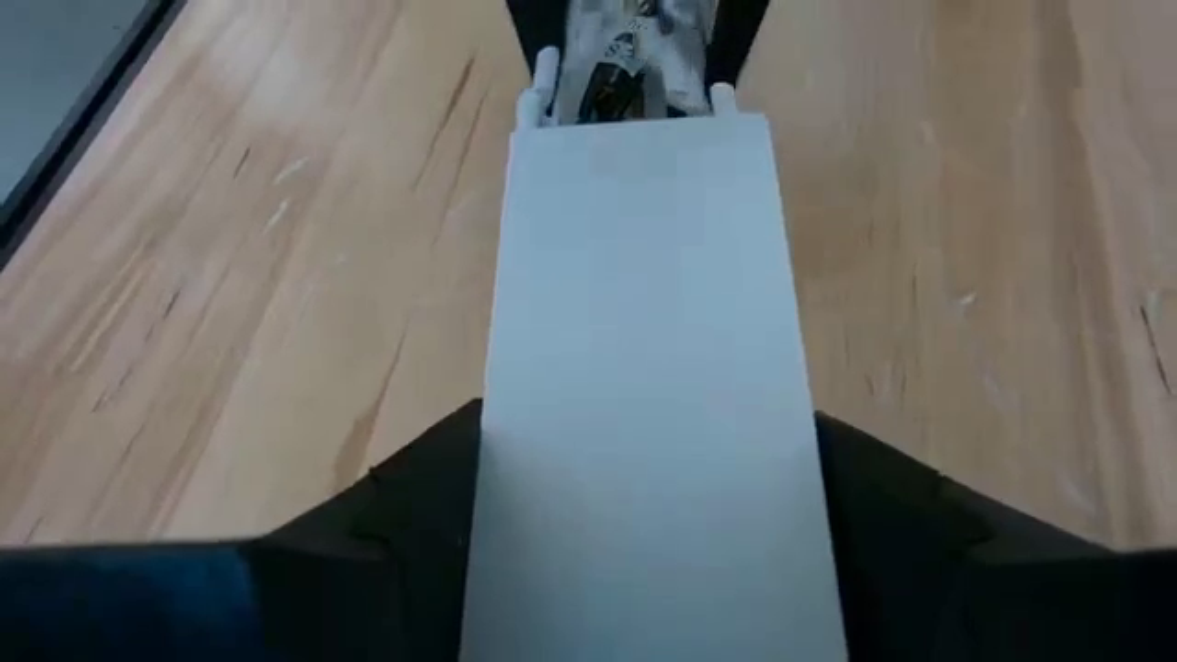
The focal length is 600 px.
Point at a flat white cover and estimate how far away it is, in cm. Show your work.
Position in the image: (644, 331)
Opposite edges: (486, 388), (806, 388)
Size in the image = 806 - 486 = 320 px
True size ≈ 4.6 cm
Distance from the camera = focal length * true size / size in the image = 600 * 4.6 / 320 = 8.6 cm
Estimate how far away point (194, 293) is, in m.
0.164
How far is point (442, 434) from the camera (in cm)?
8.7
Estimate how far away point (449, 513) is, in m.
0.080
